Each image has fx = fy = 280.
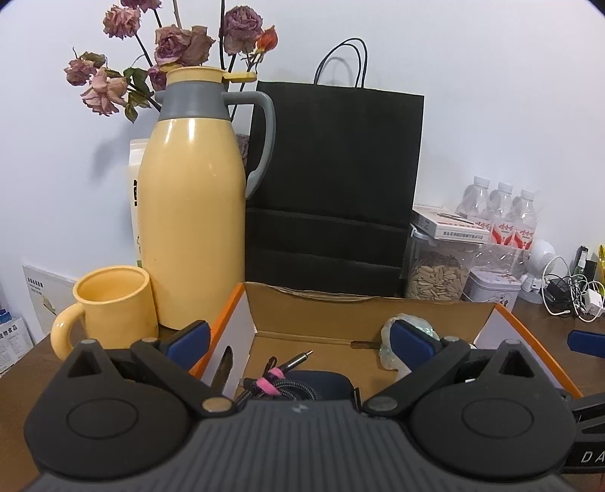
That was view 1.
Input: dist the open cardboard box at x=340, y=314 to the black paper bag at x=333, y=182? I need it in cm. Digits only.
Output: 19.4
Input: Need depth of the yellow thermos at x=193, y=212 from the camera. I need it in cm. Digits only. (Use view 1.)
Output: 28.3
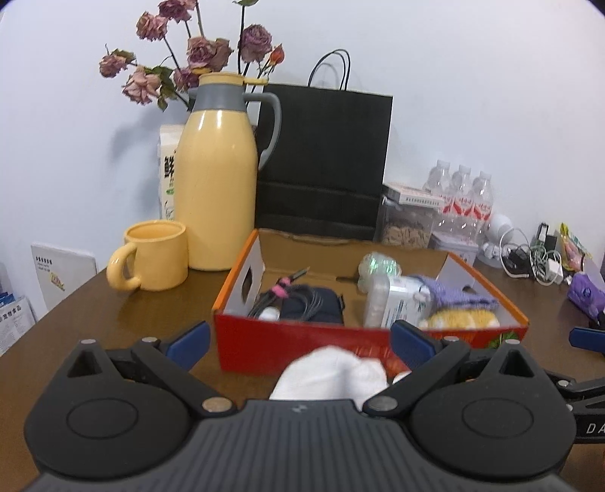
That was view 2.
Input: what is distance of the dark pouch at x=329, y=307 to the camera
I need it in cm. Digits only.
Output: 31.9
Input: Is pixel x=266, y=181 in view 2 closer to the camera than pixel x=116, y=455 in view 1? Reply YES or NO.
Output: NO
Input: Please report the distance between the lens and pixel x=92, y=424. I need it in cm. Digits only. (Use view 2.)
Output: 4.0
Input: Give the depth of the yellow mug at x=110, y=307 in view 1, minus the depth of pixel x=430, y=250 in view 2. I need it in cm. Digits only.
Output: -20.3
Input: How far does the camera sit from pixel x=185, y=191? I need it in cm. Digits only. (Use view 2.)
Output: 39.5
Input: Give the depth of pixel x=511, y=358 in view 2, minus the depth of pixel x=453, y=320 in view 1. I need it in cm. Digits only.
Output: -23.5
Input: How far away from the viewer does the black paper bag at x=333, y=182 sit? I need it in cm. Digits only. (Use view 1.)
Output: 40.2
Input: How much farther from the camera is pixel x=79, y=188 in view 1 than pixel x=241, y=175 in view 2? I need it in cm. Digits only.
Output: 15.6
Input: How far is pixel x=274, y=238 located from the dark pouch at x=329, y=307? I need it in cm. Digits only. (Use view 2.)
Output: 15.6
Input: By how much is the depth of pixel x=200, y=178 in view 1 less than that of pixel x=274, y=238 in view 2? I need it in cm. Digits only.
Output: 15.3
